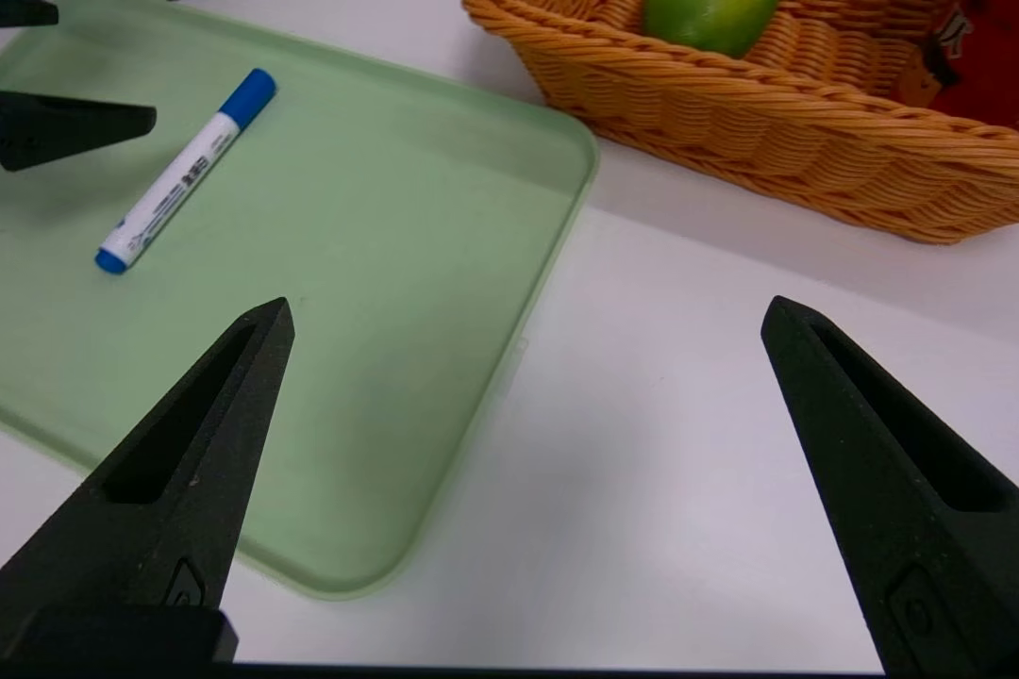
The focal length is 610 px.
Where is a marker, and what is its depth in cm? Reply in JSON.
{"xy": [142, 223], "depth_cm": 31.4}
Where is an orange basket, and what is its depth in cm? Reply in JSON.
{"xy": [776, 119], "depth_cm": 24.8}
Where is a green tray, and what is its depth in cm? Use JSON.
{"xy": [381, 208], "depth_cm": 32.5}
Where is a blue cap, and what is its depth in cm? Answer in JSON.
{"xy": [252, 95], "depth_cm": 34.9}
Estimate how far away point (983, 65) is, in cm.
25.9
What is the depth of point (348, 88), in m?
0.365
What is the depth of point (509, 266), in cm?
30.5
